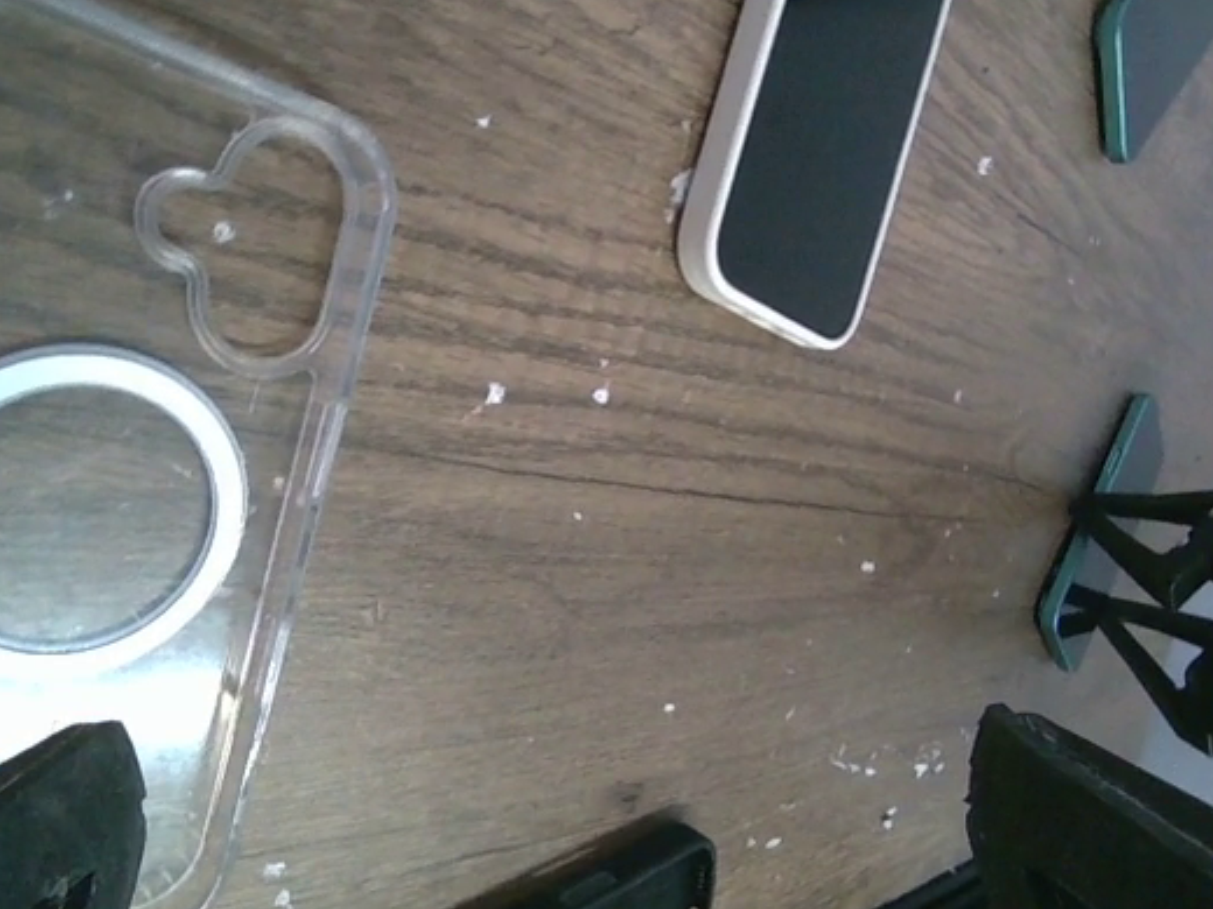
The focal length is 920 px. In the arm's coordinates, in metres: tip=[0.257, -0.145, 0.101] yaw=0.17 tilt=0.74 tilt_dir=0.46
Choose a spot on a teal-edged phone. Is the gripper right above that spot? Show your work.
Teal-edged phone: pixel (1158, 24)
Spot straight below the gripper: (209, 539)
Gap right in the picture ≈ 0.418 m
Gap up in the picture ≈ 0.134 m
Picture right, in the arm's axes = (cos(yaw), sin(yaw)) = (cos(0.17), sin(0.17)) = (0.986, 0.169)
Picture up, in the arm's axes = (-sin(yaw), cos(yaw)) = (-0.169, 0.986)
Move = gap right × picture right + gap up × picture up = 0.418 × (0.986, 0.169) + 0.134 × (-0.169, 0.986) = (0.390, 0.203) m
Target = tip + move = (0.257, -0.145) + (0.390, 0.203) = (0.647, 0.058) m
Distance to move = √(0.390² + 0.203²) = 0.440 m
Lined up (within 0.02 m)? 0.440 ≥ 0.02, so no
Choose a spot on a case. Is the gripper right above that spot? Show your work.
Case: pixel (80, 185)
Spot straight below the gripper: (209, 539)
Gap right in the picture ≈ -0.015 m
Gap up in the picture ≈ 0.061 m
Picture right, in the arm's axes = (cos(yaw), sin(yaw)) = (cos(0.17), sin(0.17)) = (0.986, 0.169)
Picture up, in the arm's axes = (-sin(yaw), cos(yaw)) = (-0.169, 0.986)
Move = gap right × picture right + gap up × picture up = -0.015 × (0.986, 0.169) + 0.061 × (-0.169, 0.986) = (-0.025, 0.058) m
Target = tip + move = (0.257, -0.145) + (-0.025, 0.058) = (0.232, -0.087) m
Distance to move = √((-0.025)² + 0.058²) = 0.063 m
Lined up (within 0.02 m)? 0.063 ≥ 0.02, so no
